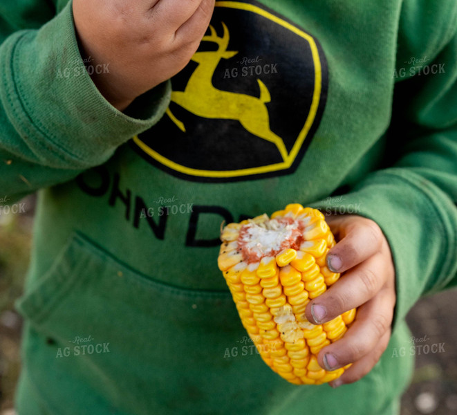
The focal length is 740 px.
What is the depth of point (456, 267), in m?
0.37
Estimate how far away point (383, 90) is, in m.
0.34
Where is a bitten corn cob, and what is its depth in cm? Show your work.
Position in the image: (283, 288)
Endpoints: (265, 214), (305, 383)
Size in the image = sqrt((305 - 265)^2 + (383 - 214)^2) = 174 px
Actual size ≈ 7.5 cm
Distance from the camera = focal length * actual size / size in the image = 740 * 7.5 / 174 = 31.9 cm
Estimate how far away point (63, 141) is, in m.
0.31
